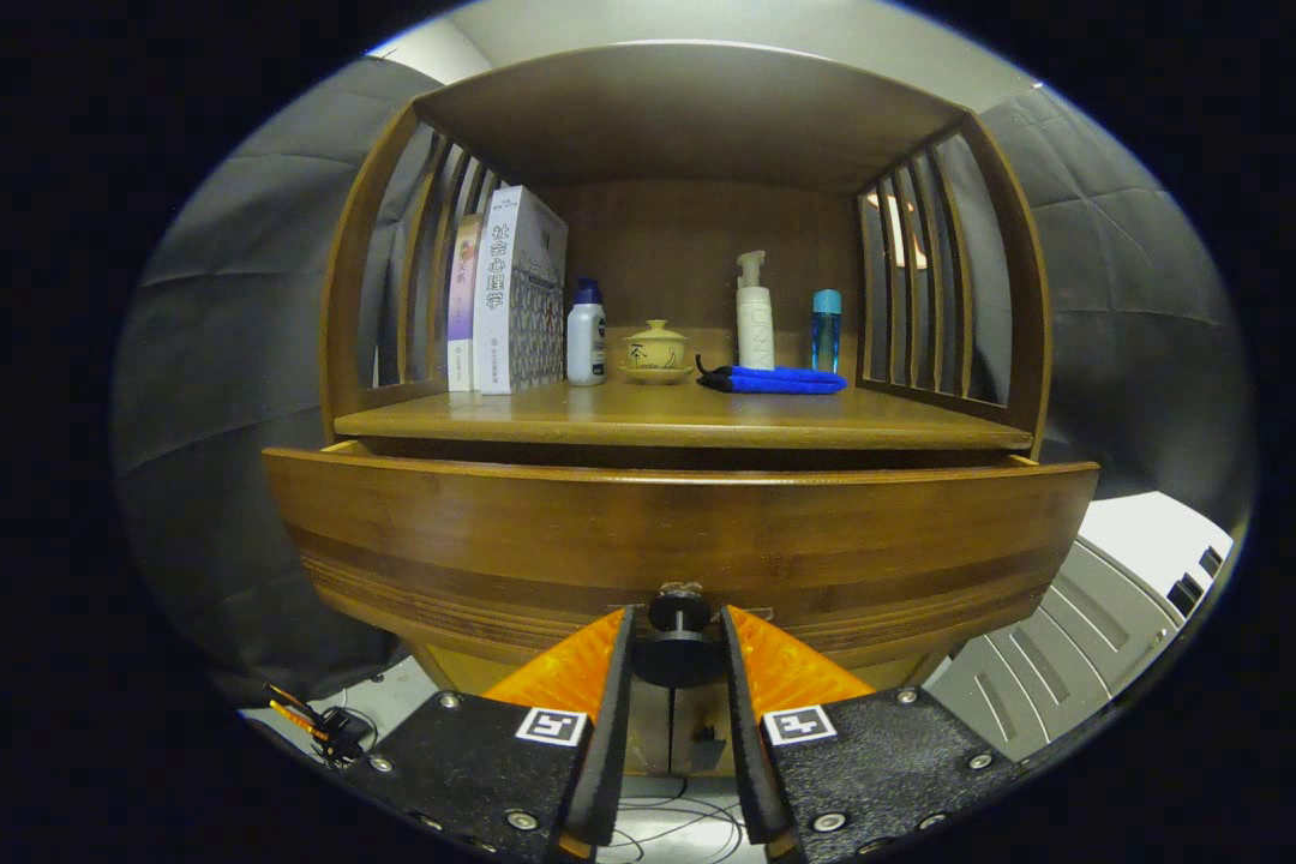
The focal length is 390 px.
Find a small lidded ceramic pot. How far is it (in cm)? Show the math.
Location: (655, 351)
Opposite edges: (625, 352), (687, 352)
Apparent size = 687 − 625 = 62 px
Actual size ≈ 6.8 cm
Distance from the camera = focal length × actual size ÷ apparent size = 390 × 6.8 ÷ 62 = 42.8 cm
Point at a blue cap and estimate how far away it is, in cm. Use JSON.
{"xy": [588, 293], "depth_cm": 39.3}
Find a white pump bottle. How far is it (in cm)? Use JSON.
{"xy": [753, 315], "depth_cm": 44.0}
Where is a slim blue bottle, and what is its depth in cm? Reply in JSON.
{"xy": [827, 333], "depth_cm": 43.5}
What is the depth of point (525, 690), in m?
0.079
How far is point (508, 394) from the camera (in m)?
0.342
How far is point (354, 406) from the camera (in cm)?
23.4
